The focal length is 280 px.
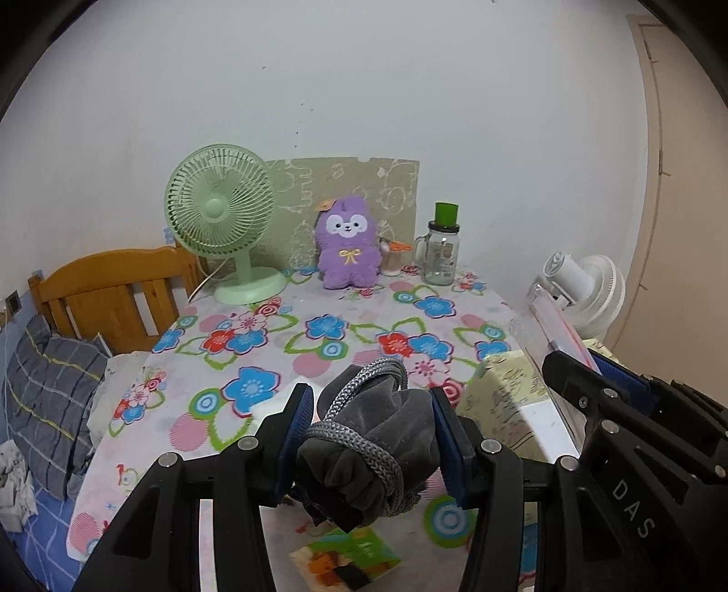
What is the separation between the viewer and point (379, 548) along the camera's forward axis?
160mm

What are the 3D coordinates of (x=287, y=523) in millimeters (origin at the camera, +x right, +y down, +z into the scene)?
(-71, 183, 194)

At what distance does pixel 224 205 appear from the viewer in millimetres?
398

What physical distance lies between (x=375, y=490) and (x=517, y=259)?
0.884 metres

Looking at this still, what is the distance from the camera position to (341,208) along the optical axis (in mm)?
608

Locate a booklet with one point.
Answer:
(346, 560)

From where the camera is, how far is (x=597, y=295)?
0.601m

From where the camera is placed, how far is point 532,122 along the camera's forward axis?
55.6 centimetres

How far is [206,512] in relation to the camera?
0.187m

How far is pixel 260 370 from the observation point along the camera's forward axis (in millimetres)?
373

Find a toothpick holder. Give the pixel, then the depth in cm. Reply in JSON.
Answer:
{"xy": [391, 260], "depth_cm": 64.9}

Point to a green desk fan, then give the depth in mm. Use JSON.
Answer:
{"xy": [223, 219], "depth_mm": 410}

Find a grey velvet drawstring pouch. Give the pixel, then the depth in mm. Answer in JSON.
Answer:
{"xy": [378, 451], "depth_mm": 75}

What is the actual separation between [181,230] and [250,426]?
0.374 m

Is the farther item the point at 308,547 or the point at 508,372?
the point at 508,372

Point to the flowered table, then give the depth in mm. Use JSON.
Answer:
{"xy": [282, 346], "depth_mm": 422}

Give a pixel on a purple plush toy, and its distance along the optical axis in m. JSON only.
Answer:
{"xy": [348, 248], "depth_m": 0.578}

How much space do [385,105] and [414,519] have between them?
0.759m

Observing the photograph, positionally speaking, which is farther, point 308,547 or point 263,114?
point 263,114

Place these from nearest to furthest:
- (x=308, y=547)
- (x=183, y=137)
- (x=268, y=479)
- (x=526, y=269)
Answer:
1. (x=268, y=479)
2. (x=308, y=547)
3. (x=183, y=137)
4. (x=526, y=269)

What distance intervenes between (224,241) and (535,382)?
52.1cm

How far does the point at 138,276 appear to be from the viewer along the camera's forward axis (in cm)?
59.7

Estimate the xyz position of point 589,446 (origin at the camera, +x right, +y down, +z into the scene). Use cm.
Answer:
(6.9, 3.9, 6.0)
